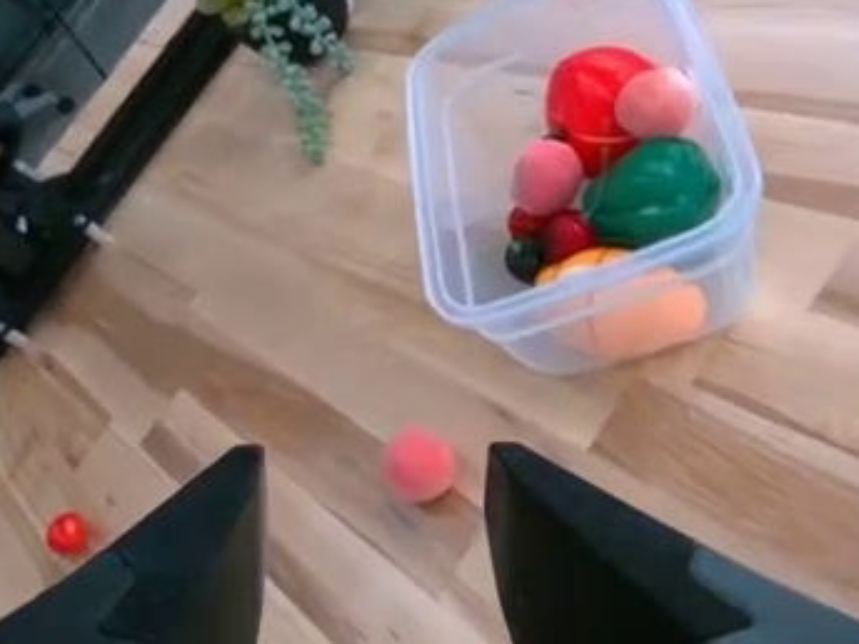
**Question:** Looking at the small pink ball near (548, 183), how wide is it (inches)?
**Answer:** 1.2 inches

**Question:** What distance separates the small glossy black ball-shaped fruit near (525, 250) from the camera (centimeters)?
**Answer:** 37.8 centimeters

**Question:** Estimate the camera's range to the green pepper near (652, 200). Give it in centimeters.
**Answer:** 33.0 centimeters

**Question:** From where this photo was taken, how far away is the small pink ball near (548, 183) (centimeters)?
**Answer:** 36.7 centimeters

